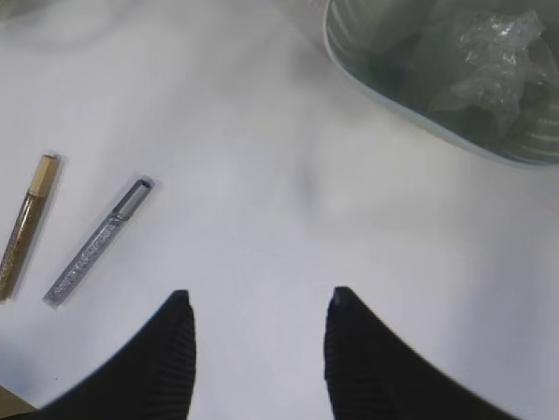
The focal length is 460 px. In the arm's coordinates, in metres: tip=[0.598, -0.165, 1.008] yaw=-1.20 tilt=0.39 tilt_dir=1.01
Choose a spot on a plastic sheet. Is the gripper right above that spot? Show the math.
Plastic sheet: pixel (489, 53)
Where the gripper would land: (322, 208)
Error right in the picture ~ 0.095 m
Error up in the picture ~ 0.095 m
Picture right, in the arm's axes = (cos(yaw), sin(yaw)) = (cos(-1.20), sin(-1.20)) = (0.362, -0.932)
Picture up, in the arm's axes = (-sin(yaw), cos(yaw)) = (0.932, 0.362)
Move = error right * picture right + error up * picture up = 0.095 * (0.362, -0.932) + 0.095 * (0.932, 0.362) = (0.123, -0.054) m
Goal = tip + move = (0.598, -0.165) + (0.123, -0.054) = (0.721, -0.219) m
Distance to move = sqrt(0.123**2 + (-0.054)**2) = 0.134 m
Lined up (within 0.02 m)? 0.134 >= 0.02, so no
